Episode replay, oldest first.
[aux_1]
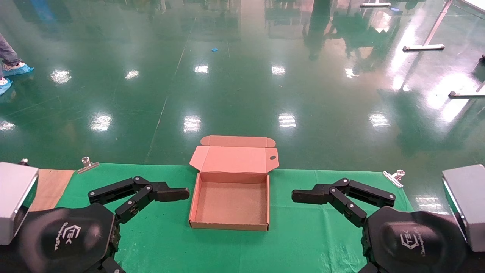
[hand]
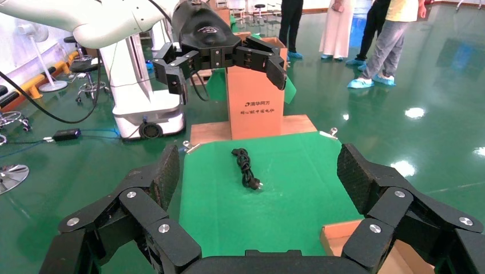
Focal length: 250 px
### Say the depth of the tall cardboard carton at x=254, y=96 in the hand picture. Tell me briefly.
About 1.76m from the camera.

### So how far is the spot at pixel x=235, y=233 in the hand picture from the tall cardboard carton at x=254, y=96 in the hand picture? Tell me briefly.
Just about 1.24m.

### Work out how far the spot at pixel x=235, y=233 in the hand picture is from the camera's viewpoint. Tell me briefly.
The camera is 0.64m from the spot at pixel x=235, y=233 in the hand picture.

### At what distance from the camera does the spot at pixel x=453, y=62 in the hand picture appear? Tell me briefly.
Somewhere near 3.65m.

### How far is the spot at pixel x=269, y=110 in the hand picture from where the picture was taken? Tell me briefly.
The camera is 1.84m from the spot at pixel x=269, y=110 in the hand picture.

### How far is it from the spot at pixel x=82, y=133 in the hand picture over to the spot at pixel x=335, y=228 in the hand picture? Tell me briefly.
2.65m or so.

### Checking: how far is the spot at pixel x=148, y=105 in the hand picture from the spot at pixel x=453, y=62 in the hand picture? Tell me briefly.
It's about 4.29m.

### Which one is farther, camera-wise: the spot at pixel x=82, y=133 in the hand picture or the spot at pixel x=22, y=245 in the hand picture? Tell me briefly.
The farther one is the spot at pixel x=82, y=133 in the hand picture.

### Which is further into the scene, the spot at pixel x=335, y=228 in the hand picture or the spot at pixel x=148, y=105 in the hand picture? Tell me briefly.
The spot at pixel x=148, y=105 in the hand picture sits farther back.

